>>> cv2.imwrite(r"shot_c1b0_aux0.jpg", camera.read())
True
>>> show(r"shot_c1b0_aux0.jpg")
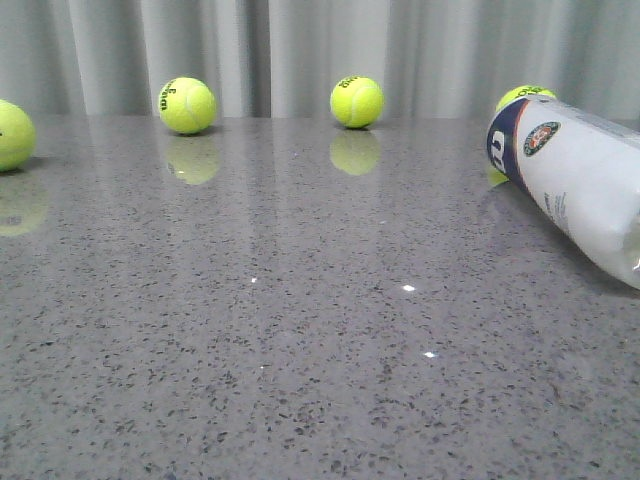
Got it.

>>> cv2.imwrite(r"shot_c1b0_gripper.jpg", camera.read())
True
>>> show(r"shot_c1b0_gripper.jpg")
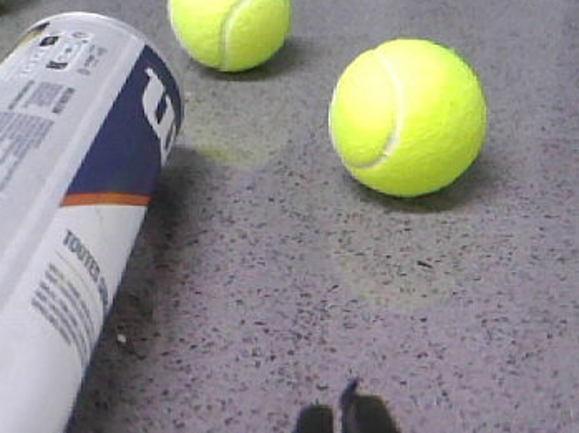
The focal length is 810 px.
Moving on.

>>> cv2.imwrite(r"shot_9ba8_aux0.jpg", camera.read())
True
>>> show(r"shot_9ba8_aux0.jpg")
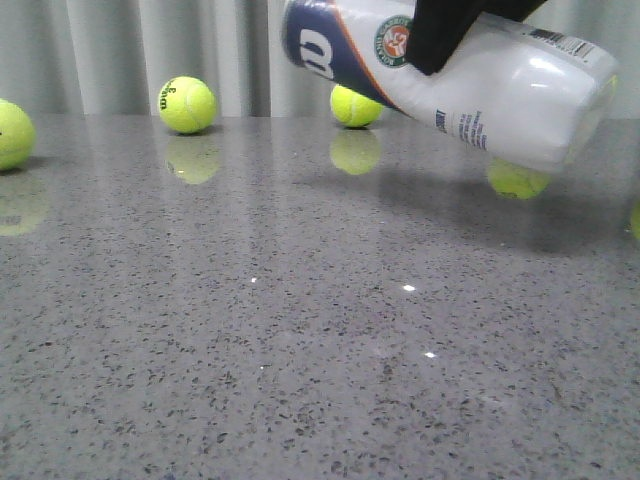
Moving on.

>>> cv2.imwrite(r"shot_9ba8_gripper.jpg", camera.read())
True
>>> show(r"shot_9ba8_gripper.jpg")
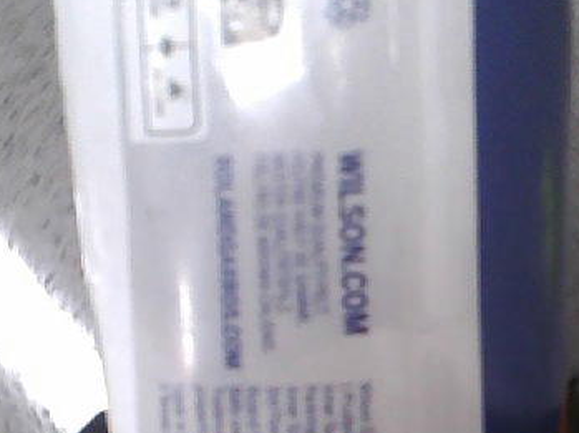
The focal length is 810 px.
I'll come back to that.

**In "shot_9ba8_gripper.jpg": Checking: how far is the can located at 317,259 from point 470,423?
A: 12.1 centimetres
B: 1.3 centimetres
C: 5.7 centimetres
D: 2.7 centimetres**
D

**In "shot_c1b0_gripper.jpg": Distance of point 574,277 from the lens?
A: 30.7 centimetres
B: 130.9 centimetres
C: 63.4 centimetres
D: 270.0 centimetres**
A

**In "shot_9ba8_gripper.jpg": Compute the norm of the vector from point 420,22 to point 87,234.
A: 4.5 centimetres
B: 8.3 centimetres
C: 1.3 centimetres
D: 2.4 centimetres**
A

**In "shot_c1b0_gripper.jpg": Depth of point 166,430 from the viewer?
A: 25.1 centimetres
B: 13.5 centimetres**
A

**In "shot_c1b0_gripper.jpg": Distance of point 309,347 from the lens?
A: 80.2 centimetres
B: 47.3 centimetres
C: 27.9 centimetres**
C

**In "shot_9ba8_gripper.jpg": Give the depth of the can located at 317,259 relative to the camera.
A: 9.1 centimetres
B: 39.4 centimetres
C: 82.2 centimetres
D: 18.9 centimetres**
A

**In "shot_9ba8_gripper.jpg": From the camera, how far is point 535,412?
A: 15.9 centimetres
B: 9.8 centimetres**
B

